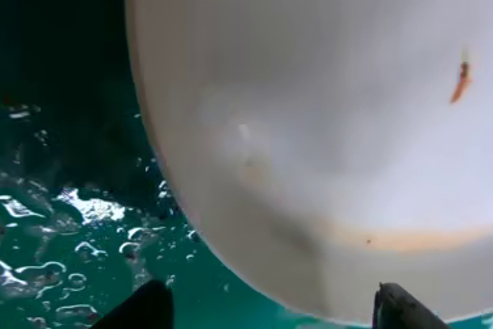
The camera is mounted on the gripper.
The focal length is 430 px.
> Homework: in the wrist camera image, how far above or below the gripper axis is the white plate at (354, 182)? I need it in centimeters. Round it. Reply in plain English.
Looking through the wrist camera, the vertical separation between the gripper's forward line and the white plate is 1 cm up.
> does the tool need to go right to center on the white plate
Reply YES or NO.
YES
